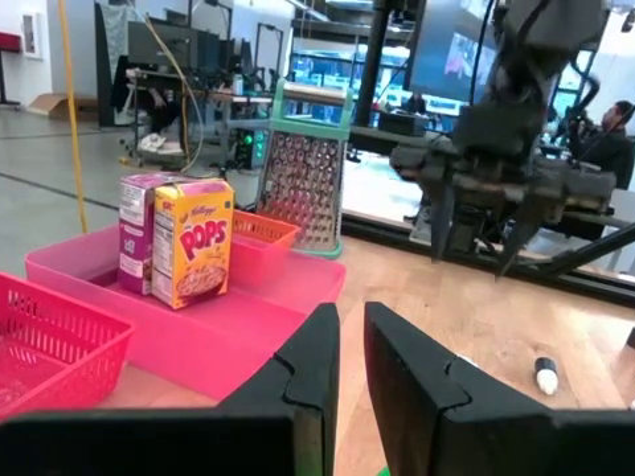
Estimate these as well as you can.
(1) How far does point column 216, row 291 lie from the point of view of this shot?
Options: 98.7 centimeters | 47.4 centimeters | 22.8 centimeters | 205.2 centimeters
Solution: 47.4 centimeters
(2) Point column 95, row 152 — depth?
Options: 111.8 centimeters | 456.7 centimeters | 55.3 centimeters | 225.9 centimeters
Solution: 456.7 centimeters
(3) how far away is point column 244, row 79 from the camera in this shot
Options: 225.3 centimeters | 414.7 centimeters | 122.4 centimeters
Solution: 414.7 centimeters
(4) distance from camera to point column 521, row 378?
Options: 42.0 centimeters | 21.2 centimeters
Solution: 42.0 centimeters
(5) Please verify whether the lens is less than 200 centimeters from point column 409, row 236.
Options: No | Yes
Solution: Yes
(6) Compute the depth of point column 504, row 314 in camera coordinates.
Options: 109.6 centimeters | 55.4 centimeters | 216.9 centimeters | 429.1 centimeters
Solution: 55.4 centimeters
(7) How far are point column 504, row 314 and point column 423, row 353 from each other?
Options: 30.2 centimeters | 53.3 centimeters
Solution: 53.3 centimeters
